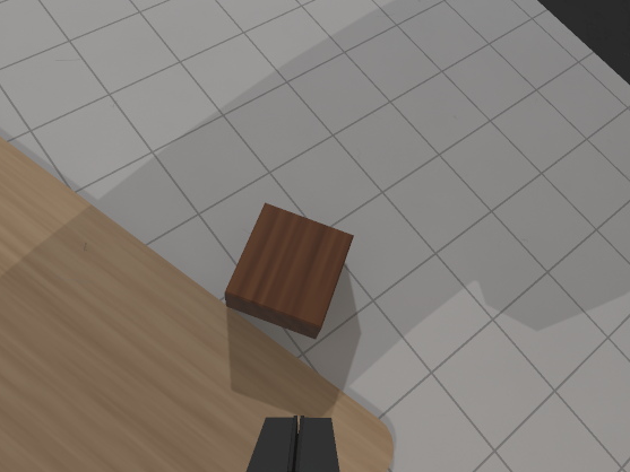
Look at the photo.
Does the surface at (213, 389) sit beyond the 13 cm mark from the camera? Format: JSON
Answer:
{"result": true}
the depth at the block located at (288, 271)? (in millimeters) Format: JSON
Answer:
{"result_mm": 184}
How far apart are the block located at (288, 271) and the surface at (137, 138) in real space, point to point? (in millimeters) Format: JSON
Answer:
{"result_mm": 91}
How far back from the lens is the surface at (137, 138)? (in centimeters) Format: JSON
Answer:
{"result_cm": 22.0}
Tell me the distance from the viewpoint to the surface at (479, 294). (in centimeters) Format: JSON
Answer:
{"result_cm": 21.0}
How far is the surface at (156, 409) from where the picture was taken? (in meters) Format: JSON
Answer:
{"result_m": 0.178}
